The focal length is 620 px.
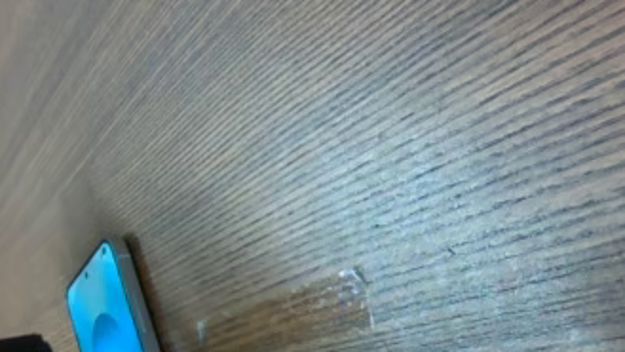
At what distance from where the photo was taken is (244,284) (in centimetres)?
20.4

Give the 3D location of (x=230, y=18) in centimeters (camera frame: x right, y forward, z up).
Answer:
(-2.6, 20.5, 5.0)

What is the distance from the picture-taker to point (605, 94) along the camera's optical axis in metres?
0.119

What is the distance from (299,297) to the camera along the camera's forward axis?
184 mm

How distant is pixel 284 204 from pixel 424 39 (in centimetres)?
6.7

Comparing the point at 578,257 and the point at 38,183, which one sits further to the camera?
the point at 38,183

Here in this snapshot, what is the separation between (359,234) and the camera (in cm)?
16.6

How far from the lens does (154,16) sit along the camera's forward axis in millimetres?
241

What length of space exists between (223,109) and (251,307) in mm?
67

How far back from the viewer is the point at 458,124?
14.3cm

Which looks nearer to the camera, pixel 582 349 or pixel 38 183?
pixel 582 349

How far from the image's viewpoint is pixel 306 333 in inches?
7.19

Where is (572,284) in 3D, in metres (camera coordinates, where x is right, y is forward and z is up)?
(0.054, 0.124, -0.022)

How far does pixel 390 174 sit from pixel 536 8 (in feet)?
0.170

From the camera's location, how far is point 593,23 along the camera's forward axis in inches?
4.76

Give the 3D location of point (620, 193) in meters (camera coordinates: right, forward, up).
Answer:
(0.059, 0.117, -0.003)

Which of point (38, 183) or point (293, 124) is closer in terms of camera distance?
point (293, 124)

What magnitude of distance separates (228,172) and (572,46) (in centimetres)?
11.9

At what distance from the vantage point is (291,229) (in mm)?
186

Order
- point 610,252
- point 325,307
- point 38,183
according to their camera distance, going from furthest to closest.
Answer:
point 38,183 > point 325,307 > point 610,252

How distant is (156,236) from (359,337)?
111 mm

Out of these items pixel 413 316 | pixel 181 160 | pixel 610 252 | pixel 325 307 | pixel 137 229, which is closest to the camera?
pixel 610 252

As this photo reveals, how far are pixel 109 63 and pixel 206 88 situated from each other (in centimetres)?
7.5
